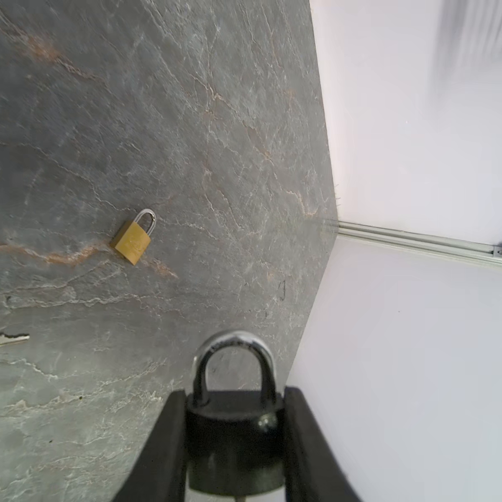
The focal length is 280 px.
**How wide does the brass padlock at column 133, row 241 measure? (in cm) Digits only.**
2.4

**What depth does the camera see the black padlock at column 232, row 438 at? (in cm) Digits only.**
7.7

**Along its longest axis, how long is the brass padlock at column 133, row 241? (in cm) Digits only.**
4.5

